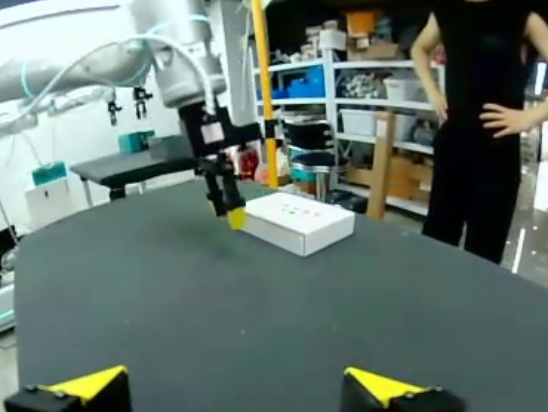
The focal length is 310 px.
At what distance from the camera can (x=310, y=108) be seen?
3.309 metres

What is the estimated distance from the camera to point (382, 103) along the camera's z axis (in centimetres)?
251.6

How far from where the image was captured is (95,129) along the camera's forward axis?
2.883 metres

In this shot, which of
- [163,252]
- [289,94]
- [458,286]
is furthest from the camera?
[289,94]

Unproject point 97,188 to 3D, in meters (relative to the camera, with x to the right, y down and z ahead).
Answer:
(-1.901, -0.241, 2.986)

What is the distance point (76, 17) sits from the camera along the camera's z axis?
2.408 metres

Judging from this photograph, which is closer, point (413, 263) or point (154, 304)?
point (154, 304)

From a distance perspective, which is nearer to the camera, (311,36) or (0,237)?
(0,237)

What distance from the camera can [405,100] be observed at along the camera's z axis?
2.392 metres

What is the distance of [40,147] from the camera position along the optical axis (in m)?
2.497

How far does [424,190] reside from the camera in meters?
2.550

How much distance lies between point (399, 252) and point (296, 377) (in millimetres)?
328

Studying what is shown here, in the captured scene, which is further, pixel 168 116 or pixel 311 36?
pixel 168 116

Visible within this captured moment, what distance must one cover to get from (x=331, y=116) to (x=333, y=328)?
284.8cm

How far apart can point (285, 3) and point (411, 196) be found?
2835 millimetres

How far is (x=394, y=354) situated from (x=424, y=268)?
21.3cm

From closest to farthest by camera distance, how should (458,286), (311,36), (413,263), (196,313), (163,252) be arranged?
(196,313), (458,286), (413,263), (163,252), (311,36)

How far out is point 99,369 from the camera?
0.262 m

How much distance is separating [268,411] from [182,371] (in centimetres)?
10.1

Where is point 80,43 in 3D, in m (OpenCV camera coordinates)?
(-1.952, -1.856, 2.534)

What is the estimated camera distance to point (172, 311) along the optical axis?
0.370 metres

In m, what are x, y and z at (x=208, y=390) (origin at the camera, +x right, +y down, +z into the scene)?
(-0.059, 0.173, 0.250)

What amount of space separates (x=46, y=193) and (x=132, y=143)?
3.490 feet
